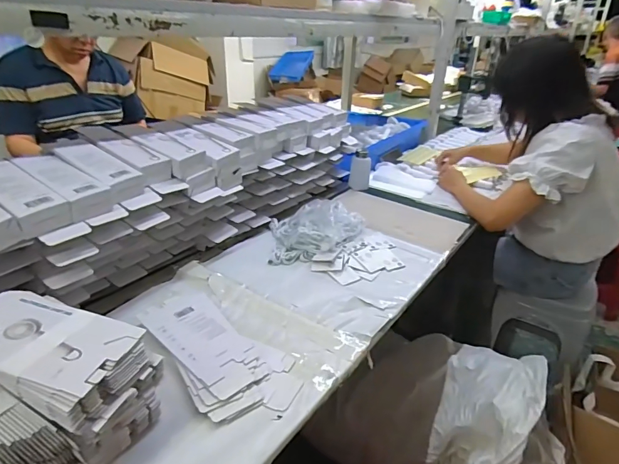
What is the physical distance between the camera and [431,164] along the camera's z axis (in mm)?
1471

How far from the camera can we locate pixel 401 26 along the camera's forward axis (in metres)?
1.364

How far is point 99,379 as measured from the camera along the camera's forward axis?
41.0 cm

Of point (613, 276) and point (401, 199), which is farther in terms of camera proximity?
point (613, 276)

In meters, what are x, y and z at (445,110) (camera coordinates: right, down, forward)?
(0.822, -0.734, 2.441)

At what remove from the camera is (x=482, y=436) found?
2.895 ft

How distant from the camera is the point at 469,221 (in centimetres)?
113.0

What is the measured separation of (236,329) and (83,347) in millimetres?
269

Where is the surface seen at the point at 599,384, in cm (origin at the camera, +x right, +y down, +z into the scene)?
(90.2, 47.2, 125.1)

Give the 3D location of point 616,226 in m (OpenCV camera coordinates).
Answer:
(0.862, -0.017, 1.130)

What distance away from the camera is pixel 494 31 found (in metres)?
2.094

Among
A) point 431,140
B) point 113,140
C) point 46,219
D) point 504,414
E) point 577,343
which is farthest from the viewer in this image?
point 431,140

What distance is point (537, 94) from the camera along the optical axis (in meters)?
1.013

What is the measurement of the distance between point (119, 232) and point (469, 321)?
1525 mm

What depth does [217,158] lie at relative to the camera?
2.568ft

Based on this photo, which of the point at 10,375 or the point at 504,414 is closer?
the point at 10,375

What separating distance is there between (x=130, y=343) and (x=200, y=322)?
224 mm

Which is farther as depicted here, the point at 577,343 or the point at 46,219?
the point at 577,343

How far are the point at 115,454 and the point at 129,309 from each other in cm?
26.4

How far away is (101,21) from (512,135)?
981mm

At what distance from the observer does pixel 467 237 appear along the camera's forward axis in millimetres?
1040

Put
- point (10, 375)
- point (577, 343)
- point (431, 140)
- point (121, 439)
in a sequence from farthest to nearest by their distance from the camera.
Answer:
1. point (431, 140)
2. point (577, 343)
3. point (121, 439)
4. point (10, 375)

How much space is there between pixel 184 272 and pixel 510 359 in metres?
0.774
